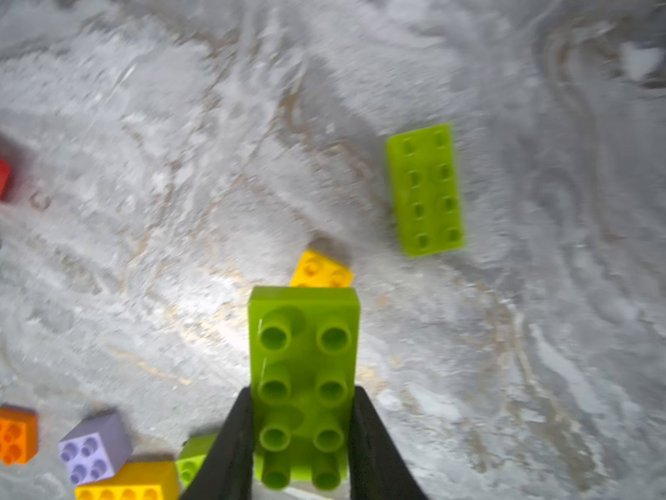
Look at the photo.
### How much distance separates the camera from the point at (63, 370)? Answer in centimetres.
18.3cm.

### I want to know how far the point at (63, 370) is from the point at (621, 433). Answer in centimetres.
38.2cm.

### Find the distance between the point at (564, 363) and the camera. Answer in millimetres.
197mm.

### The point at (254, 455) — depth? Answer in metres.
0.086m.

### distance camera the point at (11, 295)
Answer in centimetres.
17.4cm.

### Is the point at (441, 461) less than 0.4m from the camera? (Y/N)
Y.

